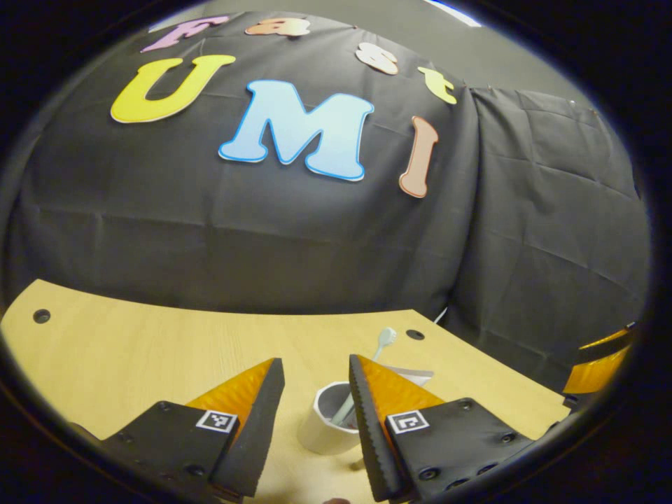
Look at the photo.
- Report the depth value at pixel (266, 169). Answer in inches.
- The depth is 21.3 inches.
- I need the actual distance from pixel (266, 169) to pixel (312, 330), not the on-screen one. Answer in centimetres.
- About 47.7 centimetres.
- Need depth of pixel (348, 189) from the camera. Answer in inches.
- It's 25.7 inches away.
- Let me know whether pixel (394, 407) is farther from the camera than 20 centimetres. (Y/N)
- N.
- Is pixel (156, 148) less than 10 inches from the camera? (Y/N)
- N.
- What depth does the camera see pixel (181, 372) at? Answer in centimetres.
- Close to 22.8 centimetres.
